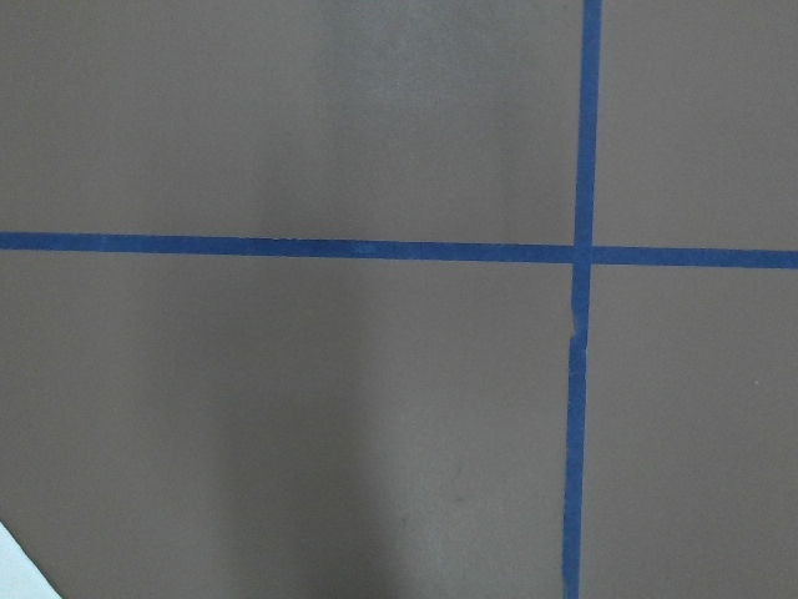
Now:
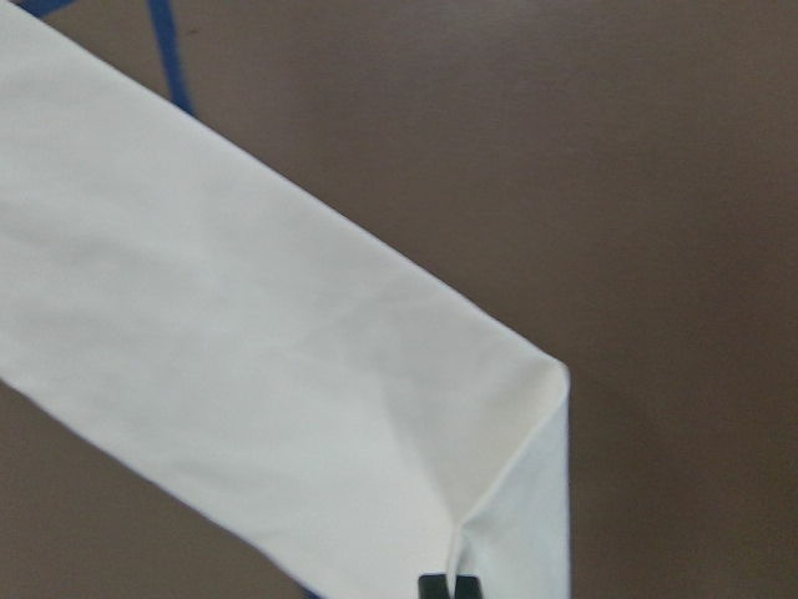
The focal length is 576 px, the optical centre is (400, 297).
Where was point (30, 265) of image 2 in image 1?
out of view
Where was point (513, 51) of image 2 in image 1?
[89, 395]
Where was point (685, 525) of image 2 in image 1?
out of view
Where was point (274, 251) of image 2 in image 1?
out of view
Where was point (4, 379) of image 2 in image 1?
out of view
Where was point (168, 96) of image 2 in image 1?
out of view
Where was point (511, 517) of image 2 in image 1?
out of view
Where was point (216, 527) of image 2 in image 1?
out of view
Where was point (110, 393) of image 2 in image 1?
out of view
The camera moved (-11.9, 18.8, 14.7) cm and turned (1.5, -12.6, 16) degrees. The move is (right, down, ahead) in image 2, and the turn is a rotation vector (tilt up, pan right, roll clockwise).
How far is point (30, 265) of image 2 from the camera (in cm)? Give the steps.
Match in image 1: out of view, so can't triangulate
Depth ≈ 25.2 cm
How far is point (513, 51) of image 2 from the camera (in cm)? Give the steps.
Match in image 1: (89, 395)
Lens distortion: small
Without the rotation = (89, 395) rotated by (-1.5, 12.6, -16) degrees = (271, 461)
Parallax in y = 461 - 51 = 410 px
Pixels from centre = 461 - 297 = 164 px
Depth = (focal length × move down - pixels from centre × move ahead) / parallax = (576 × 18.8 - 164 × 14.7) / 410 = (10828.8 - 2410.8) / 410 = 8418 / 410 = 20.5 cm
